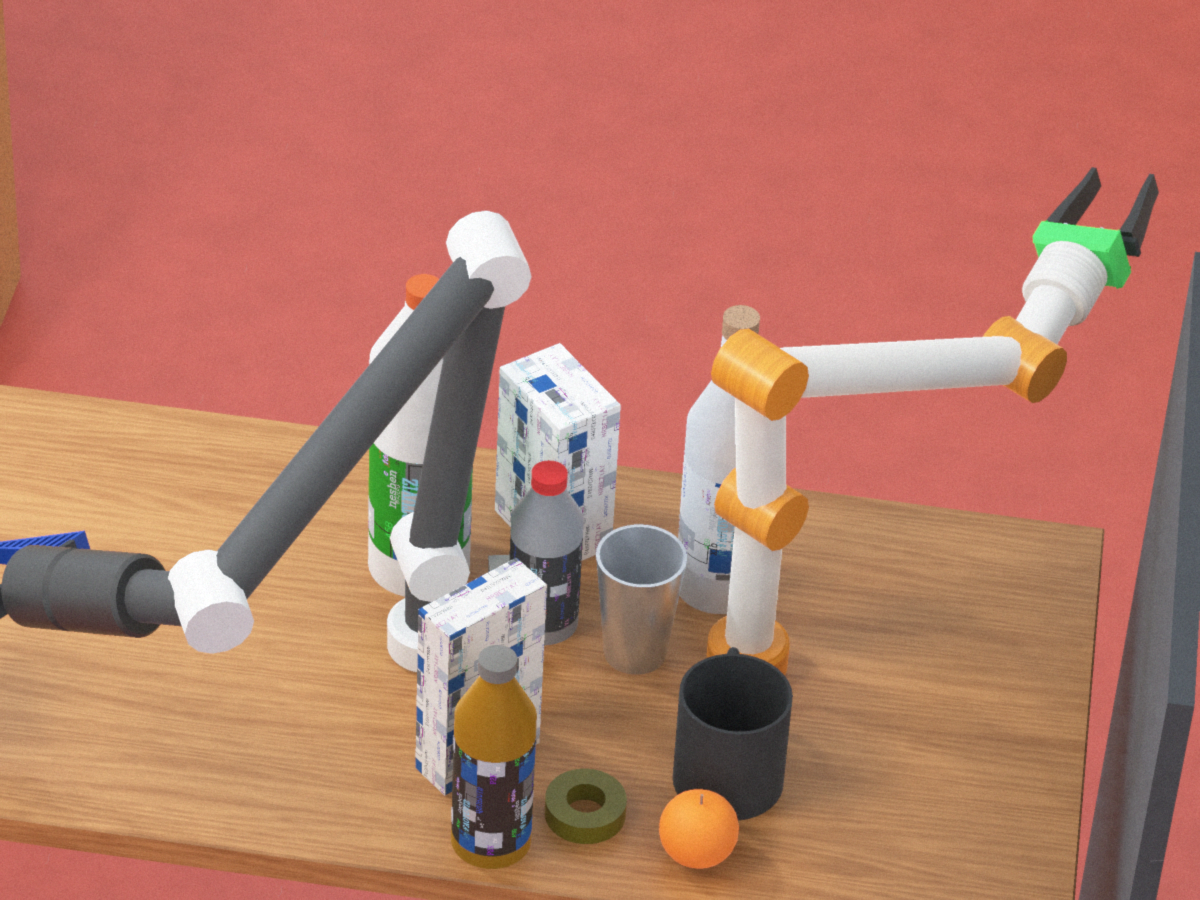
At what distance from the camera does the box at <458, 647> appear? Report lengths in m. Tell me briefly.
About 3.25 m.

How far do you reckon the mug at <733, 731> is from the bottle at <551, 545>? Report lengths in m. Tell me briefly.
approx 0.24 m

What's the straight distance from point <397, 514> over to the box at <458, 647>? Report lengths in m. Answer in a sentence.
The distance is about 0.25 m.

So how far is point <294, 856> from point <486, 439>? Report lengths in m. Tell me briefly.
~1.64 m

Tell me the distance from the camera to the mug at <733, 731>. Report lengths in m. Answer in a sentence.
It's 3.28 m away.

